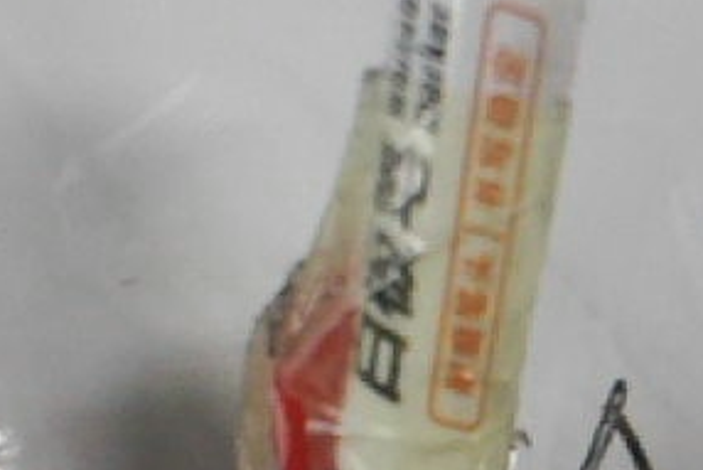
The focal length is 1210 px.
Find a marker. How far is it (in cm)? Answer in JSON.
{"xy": [419, 355], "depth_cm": 9.5}
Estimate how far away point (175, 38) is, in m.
0.13
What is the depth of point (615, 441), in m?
0.18
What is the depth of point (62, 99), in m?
0.12
